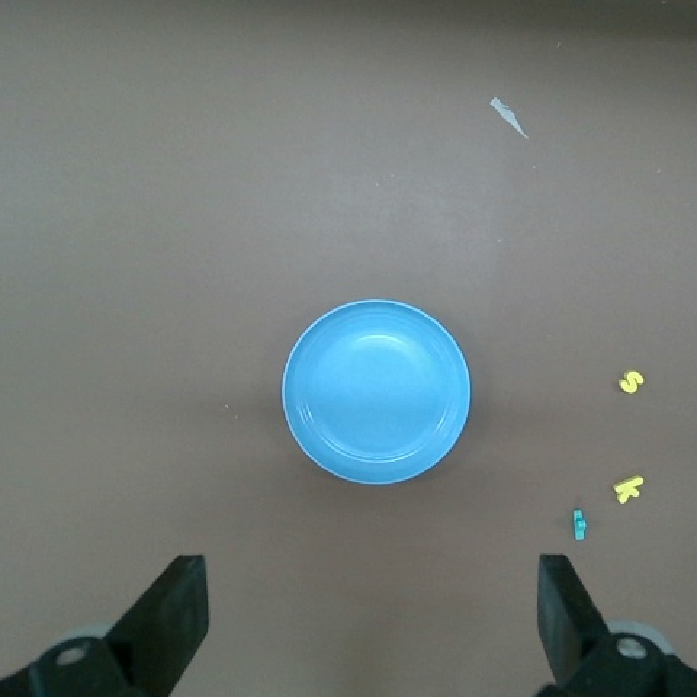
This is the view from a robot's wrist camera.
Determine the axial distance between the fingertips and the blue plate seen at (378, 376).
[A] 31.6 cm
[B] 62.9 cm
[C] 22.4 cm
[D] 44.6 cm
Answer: D
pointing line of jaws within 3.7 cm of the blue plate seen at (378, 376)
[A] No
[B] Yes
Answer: B
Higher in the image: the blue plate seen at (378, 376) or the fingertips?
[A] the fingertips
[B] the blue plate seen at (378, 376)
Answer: B
